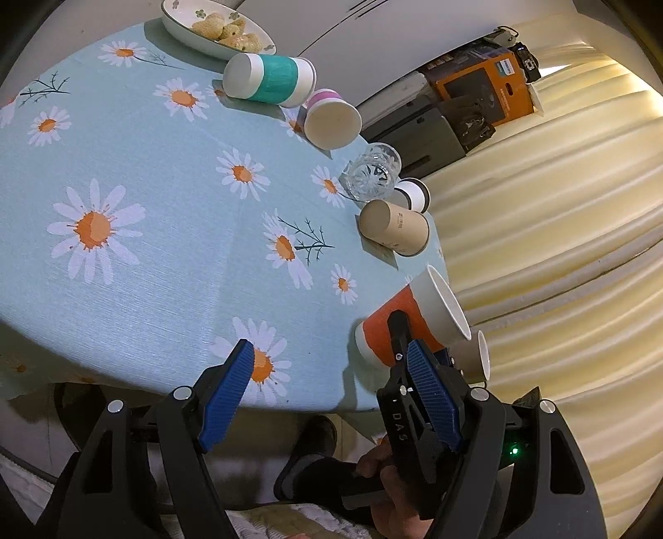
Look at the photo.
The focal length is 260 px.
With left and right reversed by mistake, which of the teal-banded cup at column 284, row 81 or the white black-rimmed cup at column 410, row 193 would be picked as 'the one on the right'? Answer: the teal-banded cup
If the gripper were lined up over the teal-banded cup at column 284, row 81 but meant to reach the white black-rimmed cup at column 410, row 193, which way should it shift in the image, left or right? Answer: right
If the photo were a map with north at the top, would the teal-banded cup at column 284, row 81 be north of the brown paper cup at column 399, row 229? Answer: yes
